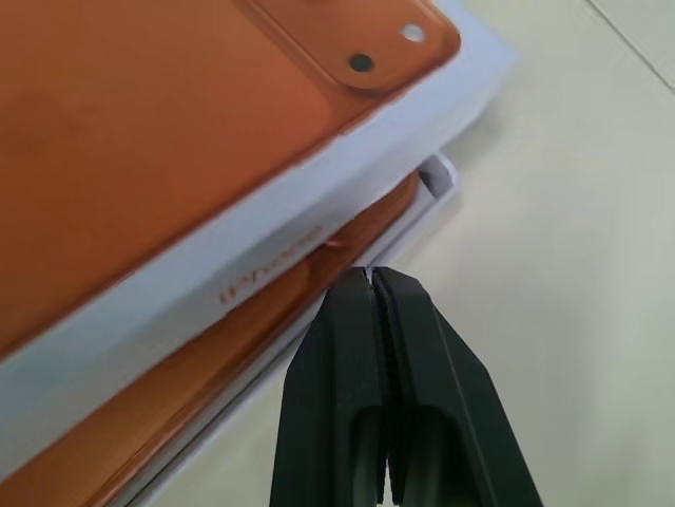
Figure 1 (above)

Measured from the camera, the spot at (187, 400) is 9.9 cm away.
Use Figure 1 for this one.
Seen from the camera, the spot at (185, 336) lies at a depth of 9.3 cm.
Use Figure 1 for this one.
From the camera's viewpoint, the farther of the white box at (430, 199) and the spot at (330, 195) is the white box at (430, 199).
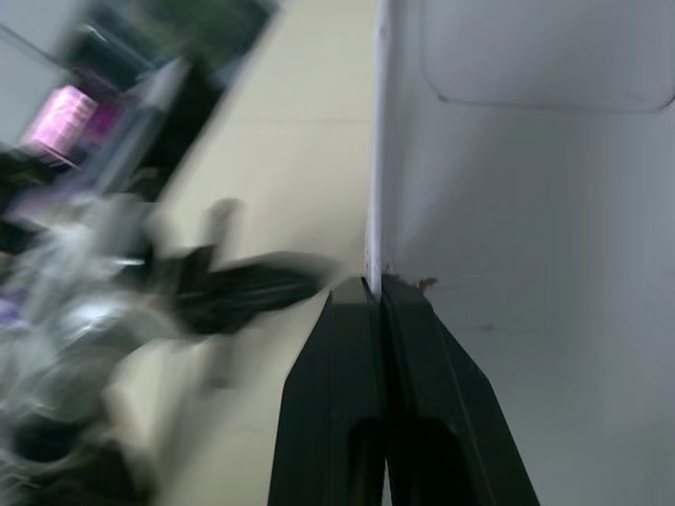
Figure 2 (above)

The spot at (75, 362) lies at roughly 27.0 cm from the camera.
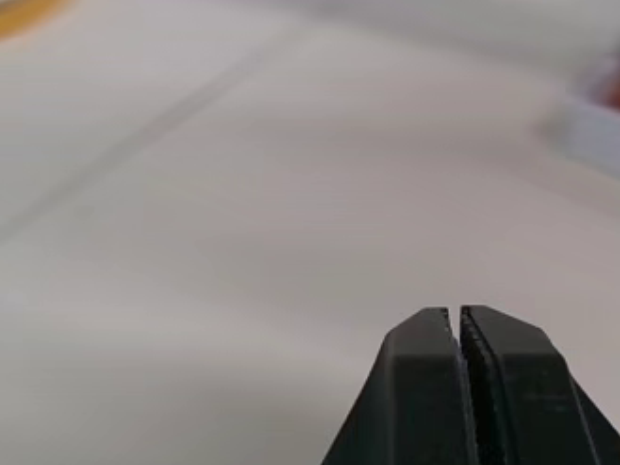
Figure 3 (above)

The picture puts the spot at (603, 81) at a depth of 23.2 cm.
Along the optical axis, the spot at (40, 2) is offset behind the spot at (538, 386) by 27.4 cm.
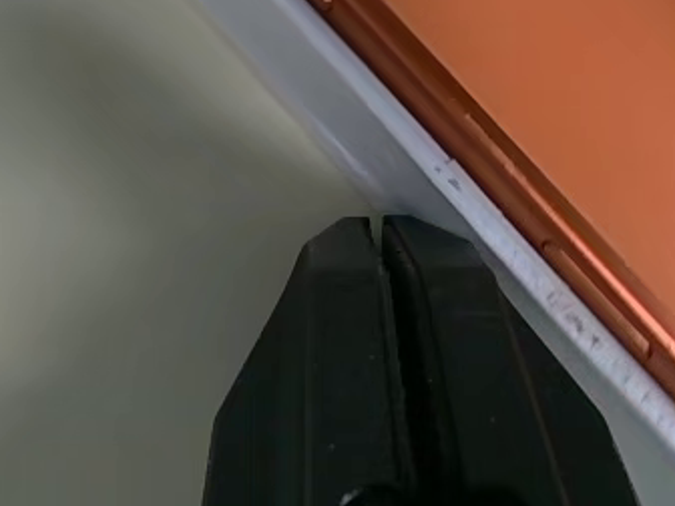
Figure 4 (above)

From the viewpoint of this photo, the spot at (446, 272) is 7.5 cm away.
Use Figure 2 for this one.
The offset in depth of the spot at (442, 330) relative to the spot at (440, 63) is -6.1 cm.
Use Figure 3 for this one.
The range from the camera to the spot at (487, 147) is 24.4 cm.
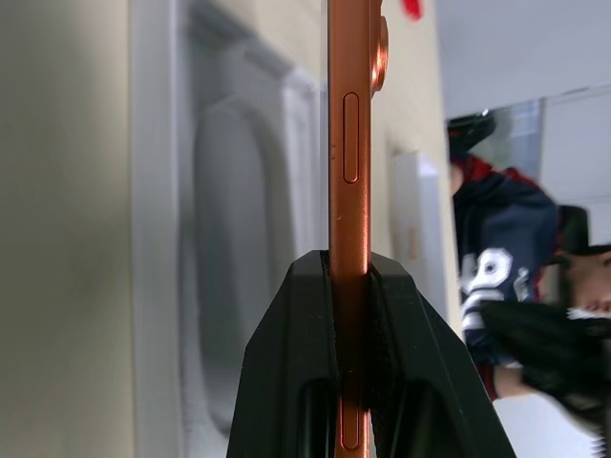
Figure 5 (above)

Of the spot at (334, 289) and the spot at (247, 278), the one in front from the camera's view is the spot at (334, 289).
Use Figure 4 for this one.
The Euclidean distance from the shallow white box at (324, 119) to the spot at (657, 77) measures 4.0 cm.
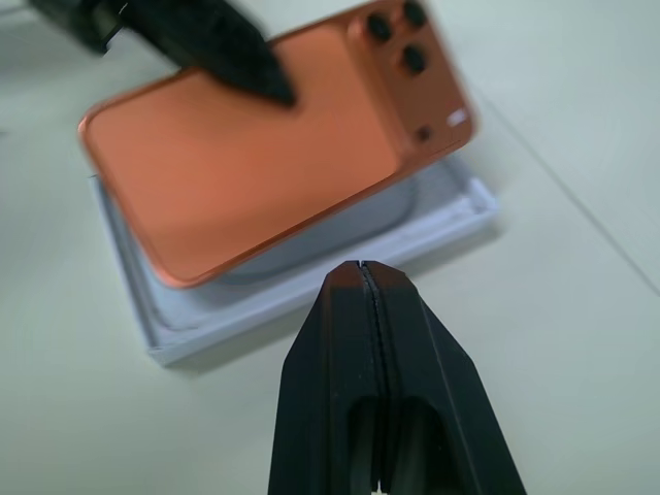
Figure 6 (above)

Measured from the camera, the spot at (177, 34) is 15.6 cm away.
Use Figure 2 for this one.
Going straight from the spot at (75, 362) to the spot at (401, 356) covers 27.6 cm.
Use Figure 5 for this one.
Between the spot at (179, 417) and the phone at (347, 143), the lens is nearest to the phone at (347, 143).
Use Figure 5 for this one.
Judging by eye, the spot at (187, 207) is 13.9 cm from the camera.
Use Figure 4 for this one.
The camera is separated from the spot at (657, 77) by 9.4 cm.
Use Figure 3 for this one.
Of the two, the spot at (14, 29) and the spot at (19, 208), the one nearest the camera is the spot at (19, 208).
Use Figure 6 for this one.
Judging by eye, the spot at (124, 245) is 20.3 cm from the camera.
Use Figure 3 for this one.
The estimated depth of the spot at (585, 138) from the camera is 23.2 cm.
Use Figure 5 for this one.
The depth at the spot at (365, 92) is 7.8 cm.
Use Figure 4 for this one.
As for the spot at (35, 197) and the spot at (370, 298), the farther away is the spot at (35, 197).
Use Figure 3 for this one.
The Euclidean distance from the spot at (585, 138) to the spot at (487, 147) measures 3.2 cm.
